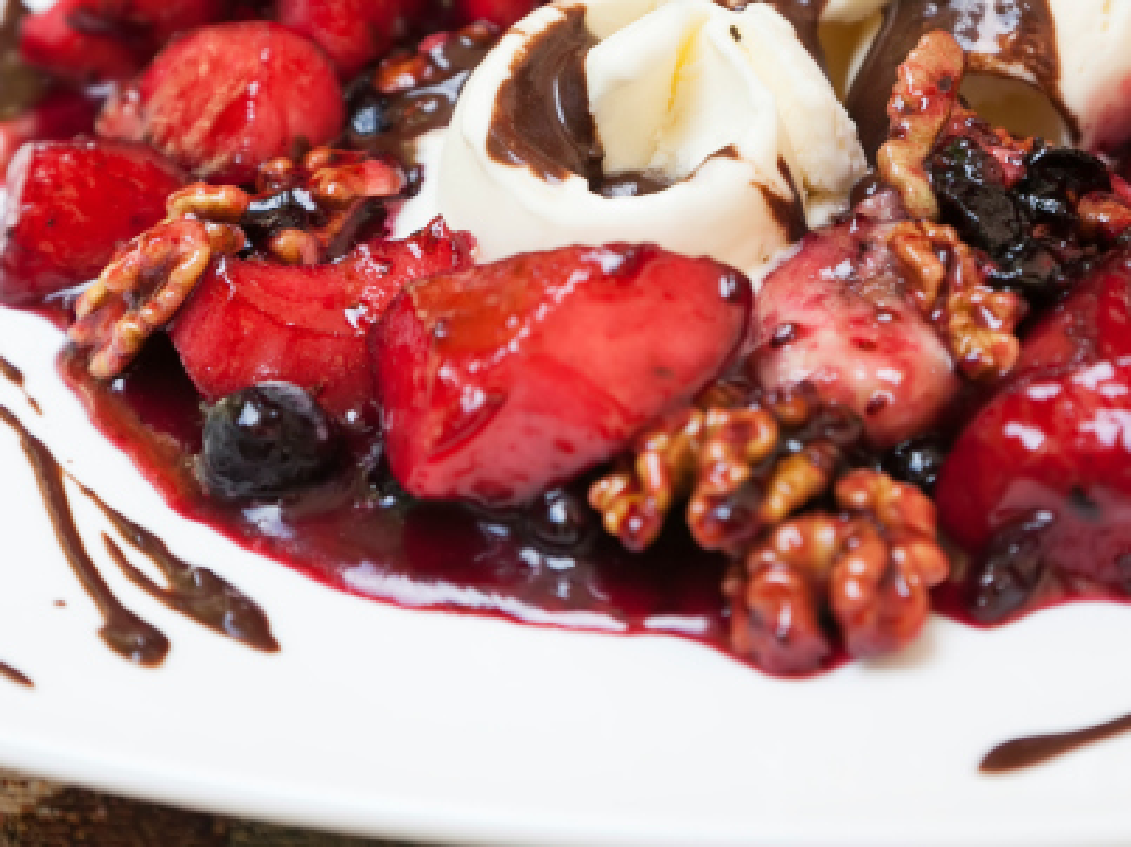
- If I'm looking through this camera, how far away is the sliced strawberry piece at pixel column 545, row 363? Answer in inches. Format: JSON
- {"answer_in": 8.5}
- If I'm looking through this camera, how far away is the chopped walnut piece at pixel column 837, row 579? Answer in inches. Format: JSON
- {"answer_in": 8.2}
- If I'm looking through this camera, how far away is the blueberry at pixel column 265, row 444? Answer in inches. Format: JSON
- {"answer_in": 8.8}
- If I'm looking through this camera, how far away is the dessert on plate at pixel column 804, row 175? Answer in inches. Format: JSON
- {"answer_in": 9.7}
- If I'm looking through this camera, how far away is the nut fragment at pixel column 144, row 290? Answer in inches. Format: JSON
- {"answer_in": 9.4}
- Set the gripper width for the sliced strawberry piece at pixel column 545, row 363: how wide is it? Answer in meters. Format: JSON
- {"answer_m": 0.020}
